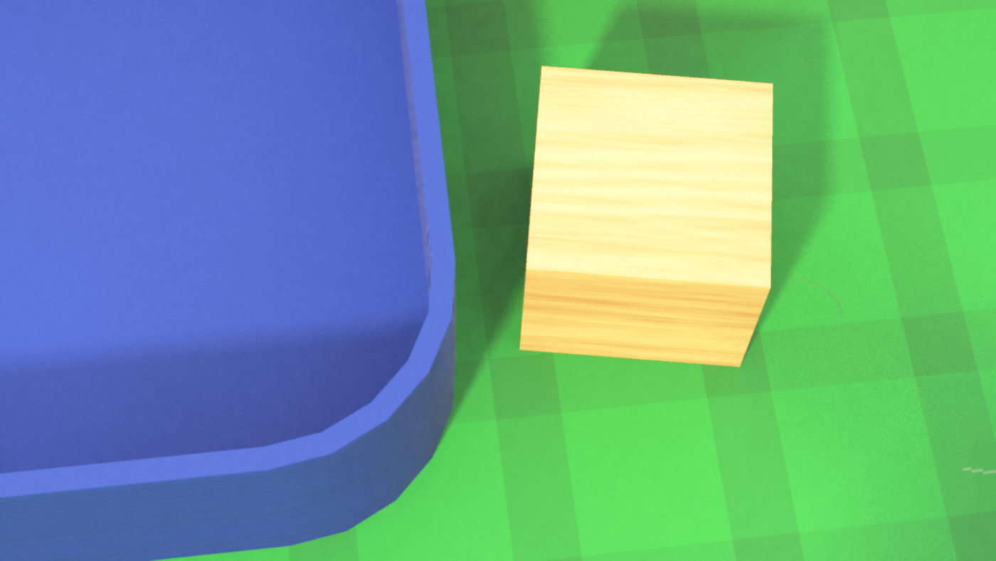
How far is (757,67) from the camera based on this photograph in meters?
0.404

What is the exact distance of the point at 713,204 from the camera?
343mm

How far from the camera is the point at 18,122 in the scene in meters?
0.390

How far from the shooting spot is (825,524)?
35.8 centimetres

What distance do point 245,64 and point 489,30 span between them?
0.057 meters

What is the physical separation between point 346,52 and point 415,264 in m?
0.056

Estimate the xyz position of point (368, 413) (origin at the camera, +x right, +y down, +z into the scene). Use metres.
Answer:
(-0.023, 0.024, 0.315)

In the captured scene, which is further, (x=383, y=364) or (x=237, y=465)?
(x=383, y=364)

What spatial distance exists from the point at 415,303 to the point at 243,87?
6.6 cm

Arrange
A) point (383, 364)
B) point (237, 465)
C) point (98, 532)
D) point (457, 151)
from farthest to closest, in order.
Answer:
point (457, 151)
point (383, 364)
point (98, 532)
point (237, 465)

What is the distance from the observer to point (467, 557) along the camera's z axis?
0.354 m

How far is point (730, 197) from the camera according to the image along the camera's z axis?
34.4 cm

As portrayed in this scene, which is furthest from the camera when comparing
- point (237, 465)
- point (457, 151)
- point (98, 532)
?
point (457, 151)

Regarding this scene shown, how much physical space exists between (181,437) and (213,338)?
0.023 m

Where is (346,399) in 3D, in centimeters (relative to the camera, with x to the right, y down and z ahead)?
(-3.2, 2.5, 36.4)

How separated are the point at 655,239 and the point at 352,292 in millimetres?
72

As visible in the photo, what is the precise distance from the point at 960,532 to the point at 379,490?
119 millimetres

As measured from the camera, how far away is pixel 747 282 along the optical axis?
1.102 feet

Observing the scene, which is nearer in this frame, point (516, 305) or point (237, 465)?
point (237, 465)

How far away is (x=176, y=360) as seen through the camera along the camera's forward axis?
0.367 meters

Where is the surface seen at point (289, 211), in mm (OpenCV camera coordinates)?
(-46, -15, 382)

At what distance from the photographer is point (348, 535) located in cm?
35.5

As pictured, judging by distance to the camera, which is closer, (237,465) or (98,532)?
(237,465)
